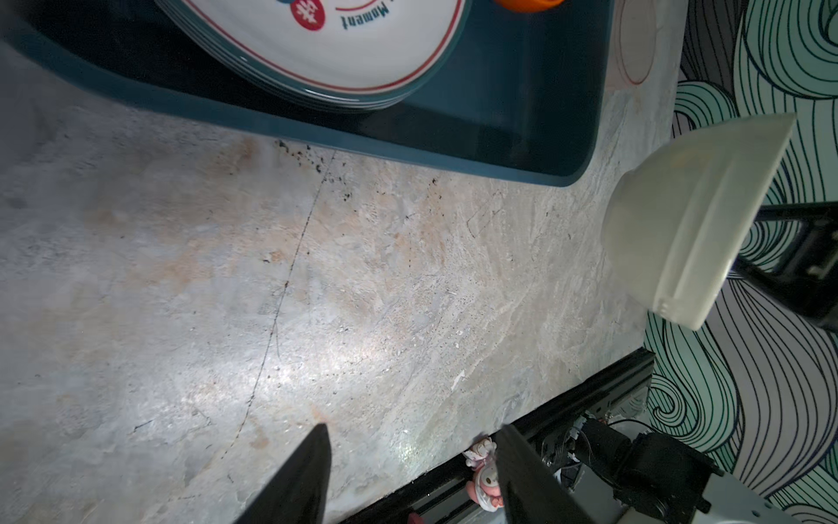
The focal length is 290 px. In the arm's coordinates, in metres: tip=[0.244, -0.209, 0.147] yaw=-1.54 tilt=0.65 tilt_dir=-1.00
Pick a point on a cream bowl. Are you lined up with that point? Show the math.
Cream bowl: pixel (694, 217)
Where the gripper would land if lowered straight down: (302, 320)
Gap right in the image ≈ 0.145 m
Gap up in the image ≈ 0.066 m
Image right, in the arm's axes = (cos(yaw), sin(yaw)) = (cos(-1.54), sin(-1.54)) = (0.031, -1.000)
Image up, in the arm's axes = (-sin(yaw), cos(yaw)) = (1.000, 0.031)
Move = gap right * image right + gap up * image up = 0.145 * (0.031, -1.000) + 0.066 * (1.000, 0.031) = (0.070, -0.143) m
Goal = tip + move = (0.244, -0.209) + (0.070, -0.143) = (0.314, -0.352) m
Distance to move = sqrt(0.070^2 + (-0.143)^2) = 0.159 m
Lined up (within 0.02 m)? 0.159 >= 0.02, so no
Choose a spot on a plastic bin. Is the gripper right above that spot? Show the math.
Plastic bin: pixel (522, 114)
Where the gripper would land if lowered straight down: (302, 320)
Gap right in the image ≈ 0.220 m
Gap up in the image ≈ 0.164 m
Image right, in the arm's axes = (cos(yaw), sin(yaw)) = (cos(-1.54), sin(-1.54)) = (0.031, -1.000)
Image up, in the arm's axes = (-sin(yaw), cos(yaw)) = (1.000, 0.031)
Move = gap right * image right + gap up * image up = 0.220 * (0.031, -1.000) + 0.164 * (1.000, 0.031) = (0.171, -0.215) m
Goal = tip + move = (0.244, -0.209) + (0.171, -0.215) = (0.415, -0.424) m
Distance to move = sqrt(0.171^2 + (-0.215)^2) = 0.275 m
Lined up (within 0.02 m)? 0.275 >= 0.02, so no
